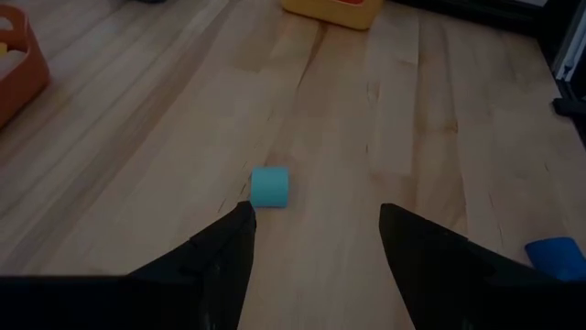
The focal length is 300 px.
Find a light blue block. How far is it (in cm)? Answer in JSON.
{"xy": [270, 187], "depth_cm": 23.4}
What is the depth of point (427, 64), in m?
0.390
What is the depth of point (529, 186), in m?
0.289
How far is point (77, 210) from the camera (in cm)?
21.9
